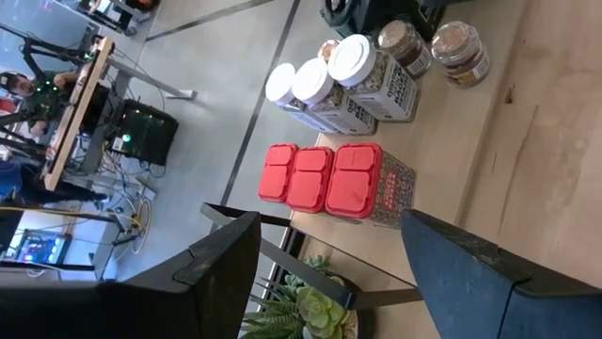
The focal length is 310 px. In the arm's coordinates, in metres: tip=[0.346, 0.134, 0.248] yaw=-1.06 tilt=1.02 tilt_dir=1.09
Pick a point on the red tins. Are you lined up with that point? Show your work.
Red tins: at (353, 193)
Going straight down, the gripper lands at: (498, 280)
Error right in the picture ≈ -0.066 m
Error up in the picture ≈ 0.066 m
Picture right, in the arm's axes = (cos(yaw), sin(yaw)) = (cos(-1.06), sin(-1.06)) = (0.489, -0.872)
Picture up, in the arm's axes = (-sin(yaw), cos(yaw)) = (0.872, 0.489)
Move = error right * picture right + error up * picture up = -0.066 * (0.489, -0.872) + 0.066 * (0.872, 0.489) = (0.025, 0.090) m
New position = tip + move = (0.346, 0.134) + (0.025, 0.090) = (0.371, 0.224) m
Length of the move = sqrt(0.025^2 + 0.090^2) = 0.093 m
Lined up (within 0.02 m)? 0.093 >= 0.02, so no
